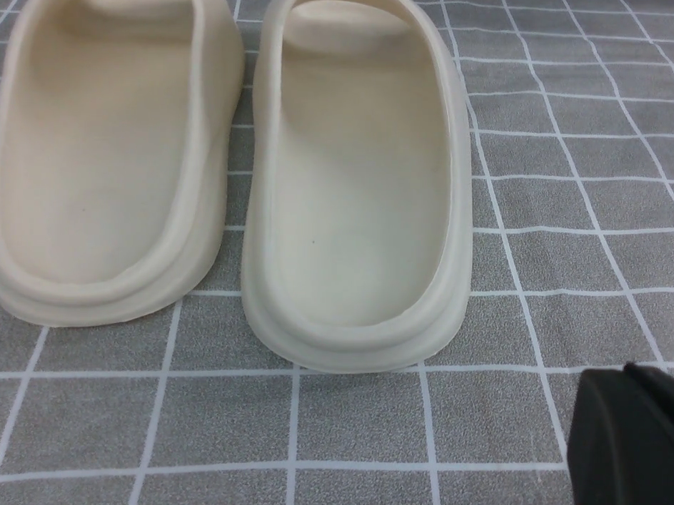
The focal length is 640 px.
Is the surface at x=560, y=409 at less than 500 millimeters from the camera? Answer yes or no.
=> yes
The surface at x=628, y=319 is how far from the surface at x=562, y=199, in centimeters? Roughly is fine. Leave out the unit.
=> 8
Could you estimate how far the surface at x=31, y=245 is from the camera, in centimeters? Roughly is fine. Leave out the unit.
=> 26
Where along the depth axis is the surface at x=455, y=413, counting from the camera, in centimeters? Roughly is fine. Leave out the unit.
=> 23
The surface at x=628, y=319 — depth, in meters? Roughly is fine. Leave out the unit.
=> 0.27
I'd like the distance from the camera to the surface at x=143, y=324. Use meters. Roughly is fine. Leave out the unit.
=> 0.25
